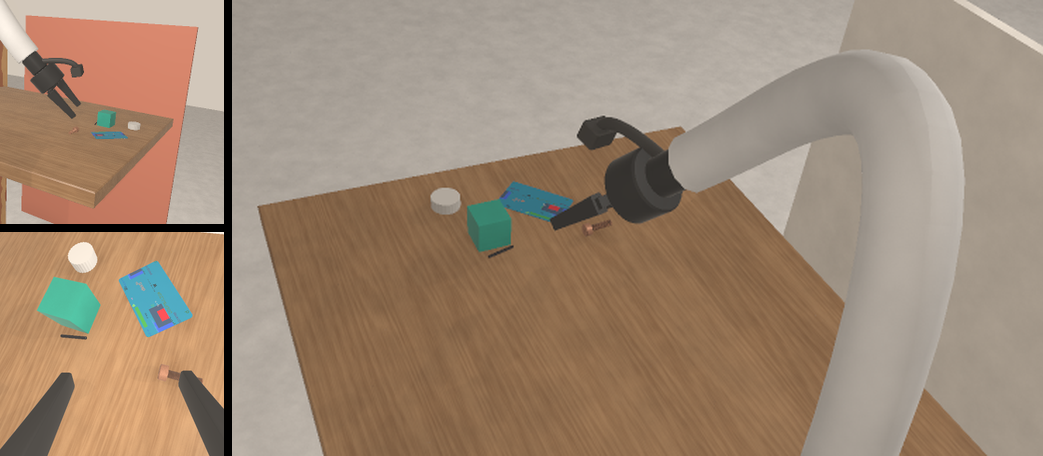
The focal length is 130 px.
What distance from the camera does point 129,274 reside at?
6.63 inches

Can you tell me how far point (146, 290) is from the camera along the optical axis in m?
0.157

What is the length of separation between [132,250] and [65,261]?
0.098m

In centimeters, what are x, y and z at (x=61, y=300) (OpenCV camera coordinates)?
(-4.8, -4.3, 13.7)

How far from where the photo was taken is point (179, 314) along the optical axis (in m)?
0.140

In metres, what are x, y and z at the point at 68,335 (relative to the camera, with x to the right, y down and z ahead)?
(-0.052, -0.010, 0.168)

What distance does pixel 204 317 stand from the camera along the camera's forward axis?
13.2 cm

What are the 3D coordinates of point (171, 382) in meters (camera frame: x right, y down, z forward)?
(0.058, 0.038, 0.127)

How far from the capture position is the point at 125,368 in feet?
0.469

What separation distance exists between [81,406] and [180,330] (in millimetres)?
131

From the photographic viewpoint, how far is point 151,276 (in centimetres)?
15.9

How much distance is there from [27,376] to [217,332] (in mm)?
218

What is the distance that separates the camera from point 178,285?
0.148 meters

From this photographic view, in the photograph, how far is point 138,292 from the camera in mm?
159

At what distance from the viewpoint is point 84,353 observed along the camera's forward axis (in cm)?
16.0
